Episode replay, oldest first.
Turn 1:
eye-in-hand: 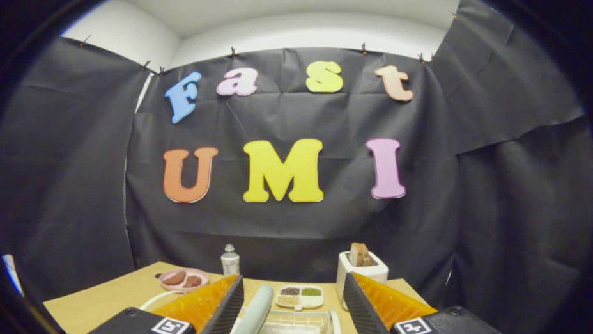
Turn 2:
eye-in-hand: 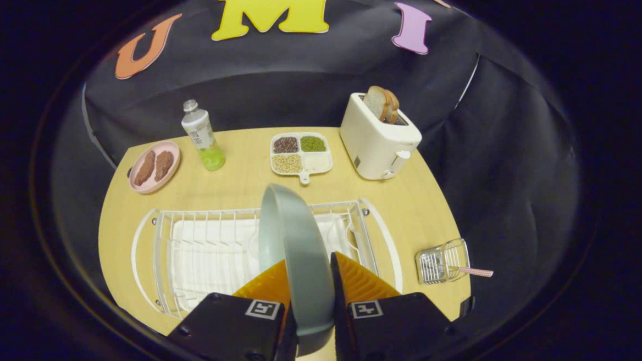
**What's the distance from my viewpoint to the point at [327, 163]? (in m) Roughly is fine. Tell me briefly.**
0.46 m.

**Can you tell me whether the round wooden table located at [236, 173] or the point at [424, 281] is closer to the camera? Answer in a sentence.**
The point at [424, 281] is the nearer one.

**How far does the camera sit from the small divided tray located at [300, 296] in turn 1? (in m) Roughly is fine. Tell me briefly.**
0.53 m from the camera.

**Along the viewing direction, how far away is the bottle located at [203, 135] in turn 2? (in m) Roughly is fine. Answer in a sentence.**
It's about 0.31 m away.

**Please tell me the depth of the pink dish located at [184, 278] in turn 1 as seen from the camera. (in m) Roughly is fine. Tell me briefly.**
Around 0.57 m.

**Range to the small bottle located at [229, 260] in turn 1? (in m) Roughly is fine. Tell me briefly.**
0.55 m from the camera.

